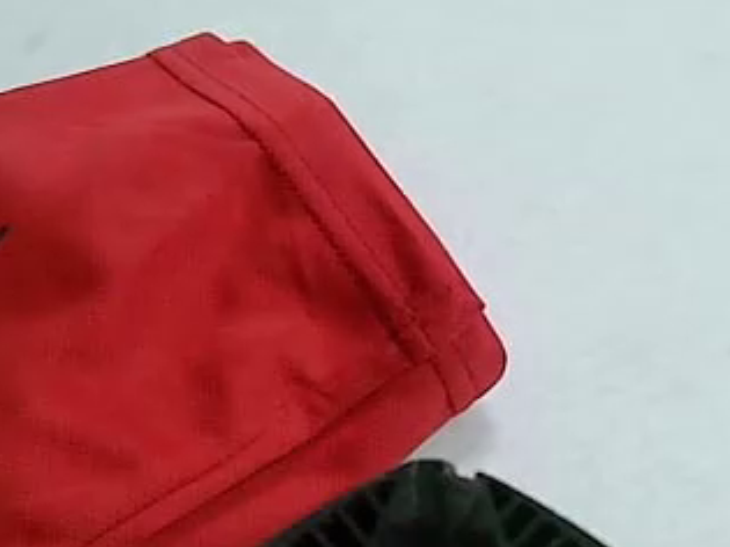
Say how far the spot at pixel <35, 22> is from the folded red shirt at <38, 390>. Round it. Use a full sentence.
Measured point to point, the spot at pixel <35, 22> and the folded red shirt at <38, 390> are 0.15 m apart.
How far into the scene is the folded red shirt at <38, 390>, counting from the camera? Round it. Use a full sentence.
In camera coordinates, the folded red shirt at <38, 390> has a depth of 0.23 m.
Which one's nearer, the spot at pixel <606, 399> or the spot at pixel <638, 35>? Use a full sentence.
Of the spot at pixel <606, 399> and the spot at pixel <638, 35>, the lower depth value goes to the spot at pixel <606, 399>.
